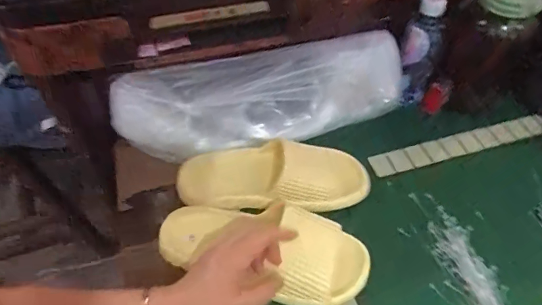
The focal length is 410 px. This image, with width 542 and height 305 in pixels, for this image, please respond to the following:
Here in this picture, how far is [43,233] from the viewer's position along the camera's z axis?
0.91 metres

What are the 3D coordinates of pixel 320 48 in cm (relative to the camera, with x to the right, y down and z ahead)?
(7.2, -15.0, 59.6)

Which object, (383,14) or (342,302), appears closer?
(342,302)

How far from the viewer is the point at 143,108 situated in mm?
575

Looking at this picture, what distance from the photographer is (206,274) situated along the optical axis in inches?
15.50

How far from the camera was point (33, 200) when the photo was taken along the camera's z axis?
0.81 metres

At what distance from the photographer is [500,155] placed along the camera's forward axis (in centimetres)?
65.5

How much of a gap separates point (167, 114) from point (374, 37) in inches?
12.71

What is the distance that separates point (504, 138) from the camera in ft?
2.31

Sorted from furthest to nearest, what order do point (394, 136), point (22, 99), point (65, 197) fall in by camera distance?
point (65, 197)
point (394, 136)
point (22, 99)

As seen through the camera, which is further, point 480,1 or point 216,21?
point 480,1

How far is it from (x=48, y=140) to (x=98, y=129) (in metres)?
0.09

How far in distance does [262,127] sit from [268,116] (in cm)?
2.0

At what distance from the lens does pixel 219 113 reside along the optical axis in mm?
614

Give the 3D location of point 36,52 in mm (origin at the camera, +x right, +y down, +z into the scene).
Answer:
(-253, -108, 444)

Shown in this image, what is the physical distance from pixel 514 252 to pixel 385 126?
10.74 inches

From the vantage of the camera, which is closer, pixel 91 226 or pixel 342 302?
pixel 342 302

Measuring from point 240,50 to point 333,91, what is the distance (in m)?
0.15

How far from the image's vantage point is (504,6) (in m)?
0.62

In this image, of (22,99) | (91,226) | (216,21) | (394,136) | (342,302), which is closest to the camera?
(342,302)

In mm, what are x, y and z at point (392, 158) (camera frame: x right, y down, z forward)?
(192, 9, 650)

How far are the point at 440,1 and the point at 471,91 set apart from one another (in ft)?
0.56

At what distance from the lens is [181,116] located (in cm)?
59.5
